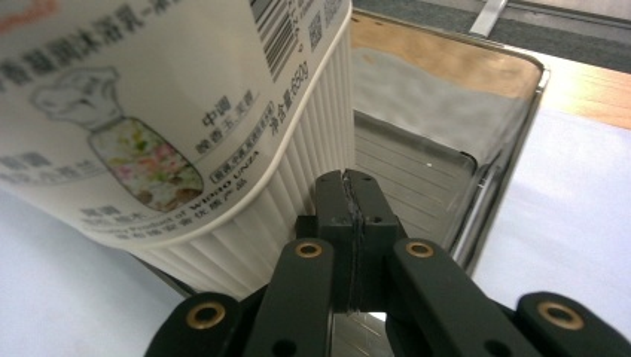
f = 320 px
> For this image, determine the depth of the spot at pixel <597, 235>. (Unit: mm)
170mm
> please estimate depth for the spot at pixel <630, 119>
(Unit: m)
0.224m
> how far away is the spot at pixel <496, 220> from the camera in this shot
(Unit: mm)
179mm
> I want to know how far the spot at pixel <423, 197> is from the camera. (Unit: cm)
19.0cm
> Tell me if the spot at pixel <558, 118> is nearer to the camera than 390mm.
yes
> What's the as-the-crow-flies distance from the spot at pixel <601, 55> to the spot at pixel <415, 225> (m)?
1.363m
